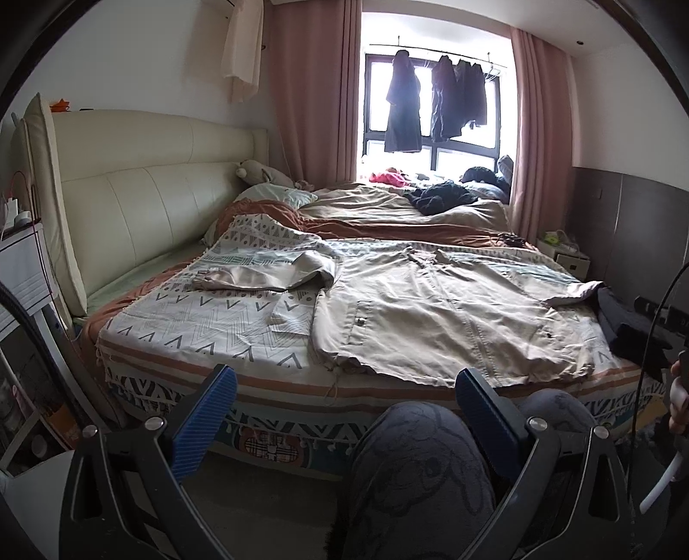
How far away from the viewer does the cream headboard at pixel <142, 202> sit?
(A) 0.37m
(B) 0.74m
B

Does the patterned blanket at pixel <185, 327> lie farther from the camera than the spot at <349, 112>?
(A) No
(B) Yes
A

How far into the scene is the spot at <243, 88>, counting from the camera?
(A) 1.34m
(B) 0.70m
A

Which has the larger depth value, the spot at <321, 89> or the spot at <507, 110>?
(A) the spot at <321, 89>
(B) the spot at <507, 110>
B

